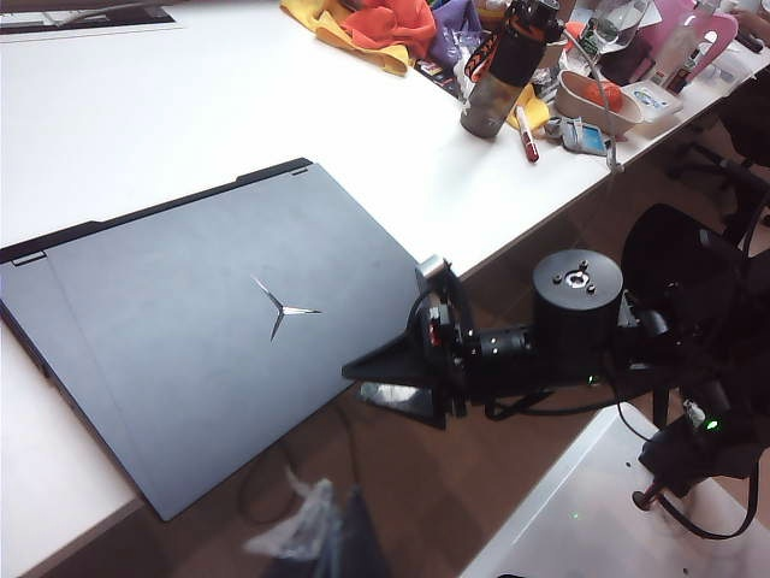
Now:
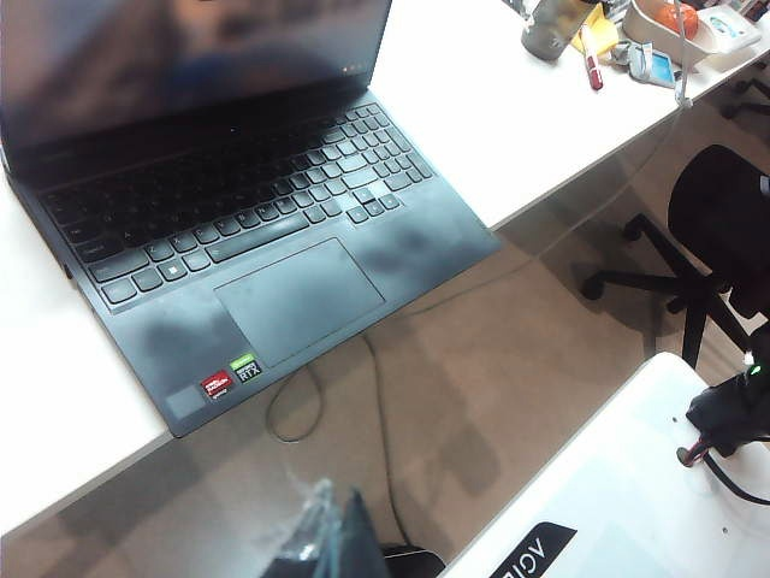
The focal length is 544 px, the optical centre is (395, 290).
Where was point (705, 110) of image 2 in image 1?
[649, 172]
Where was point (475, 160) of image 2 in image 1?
[423, 231]
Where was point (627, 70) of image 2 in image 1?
[560, 142]
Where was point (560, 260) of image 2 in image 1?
[525, 319]
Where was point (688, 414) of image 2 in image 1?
[641, 458]
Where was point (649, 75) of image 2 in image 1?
[581, 145]
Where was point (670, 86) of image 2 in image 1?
[602, 153]
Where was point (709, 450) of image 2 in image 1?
[663, 492]
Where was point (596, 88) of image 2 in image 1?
[532, 160]
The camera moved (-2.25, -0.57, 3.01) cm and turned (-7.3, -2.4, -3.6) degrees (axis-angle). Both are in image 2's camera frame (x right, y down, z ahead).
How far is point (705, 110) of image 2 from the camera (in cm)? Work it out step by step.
Same point in image 1: (649, 172)
Lens distortion: small
Without the rotation = (649, 172) rotated by (7.3, 2.4, 3.6) degrees = (697, 112)
Parallax in x = 697 - 705 = -8 px, too small to triangulate
Depth ≈ 275.8 cm
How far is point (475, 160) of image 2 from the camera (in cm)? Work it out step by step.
Same point in image 1: (423, 231)
Lens distortion: small
Without the rotation = (423, 231) rotated by (7.3, 2.4, 3.6) degrees = (453, 162)
Parallax in x = 453 - 475 = -22 px
Pixels from centre = 453 - 395 = 58 px
Depth = (focal length · move right - pixels from centre · move ahead) / parallax = (544 · (-2.25) - 58 · 3.01) / (-22) = (-1224 - 174.58) / (-22) = -1398.58 / (-22) = 63.6 cm
